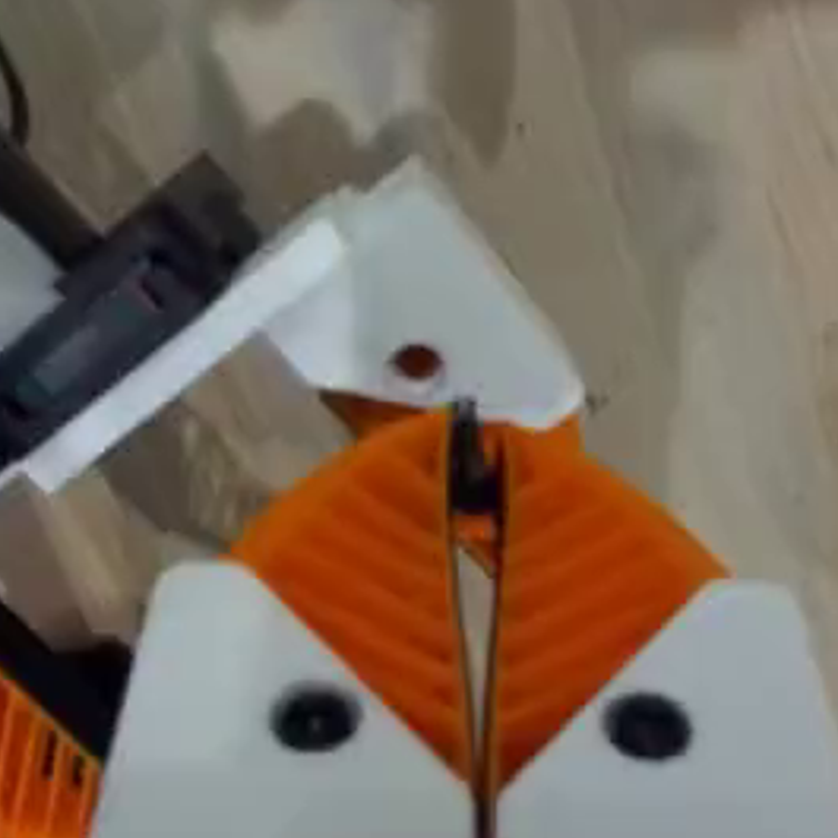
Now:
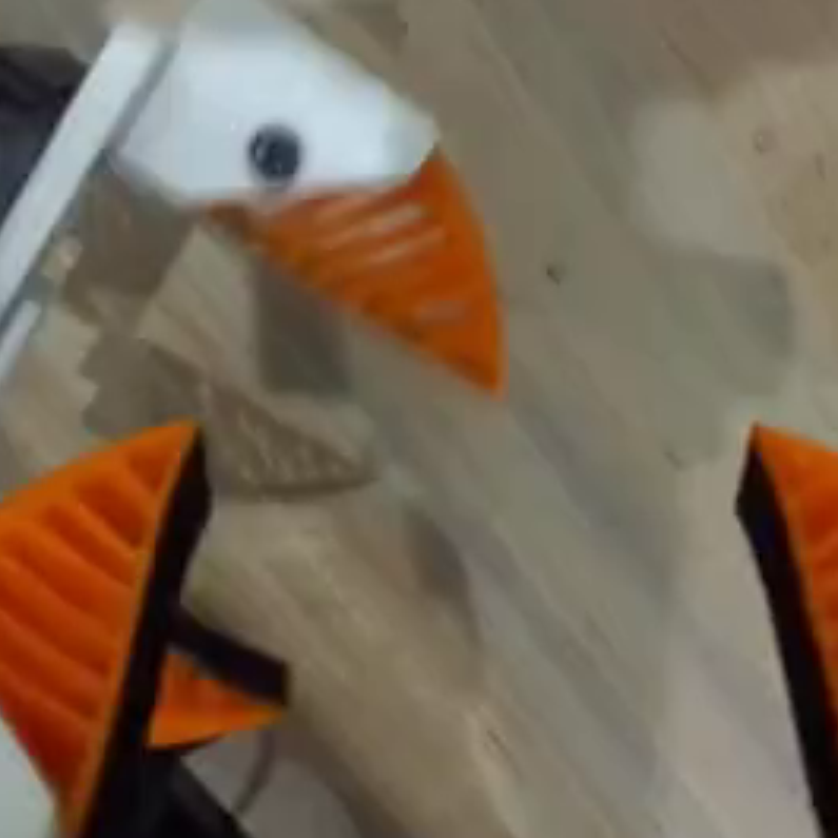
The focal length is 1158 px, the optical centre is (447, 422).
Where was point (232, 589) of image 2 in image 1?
hidden
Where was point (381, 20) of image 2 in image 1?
[500, 113]
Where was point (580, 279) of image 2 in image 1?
[618, 415]
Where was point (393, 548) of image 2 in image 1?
hidden
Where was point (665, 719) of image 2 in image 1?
hidden
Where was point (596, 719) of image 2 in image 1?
hidden
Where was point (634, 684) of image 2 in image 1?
hidden
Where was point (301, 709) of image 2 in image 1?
hidden
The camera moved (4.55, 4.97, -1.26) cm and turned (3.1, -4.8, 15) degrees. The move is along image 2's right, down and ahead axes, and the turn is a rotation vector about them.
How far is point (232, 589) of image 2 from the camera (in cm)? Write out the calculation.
Same point in image 1: hidden, so can't triangulate
Depth ≈ 45.4 cm
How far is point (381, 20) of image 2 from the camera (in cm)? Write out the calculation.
Same point in image 1: (500, 113)
Lens distortion: small
Without the rotation = (500, 113) rotated by (-3.1, 4.8, -15) degrees = (522, 162)
Parallax in y = 162 − 20 = 142 px
Pixels from centre = 162 − 422 = -260 px
Depth = (focal length × move down − pixels from centre × move ahead) / parallax = (1158 × 4.97 − (-260) × (-1.26)) / 142 = (5755.26 − 327.6) / 142 = 5427.66 / 142 = 38.2 cm
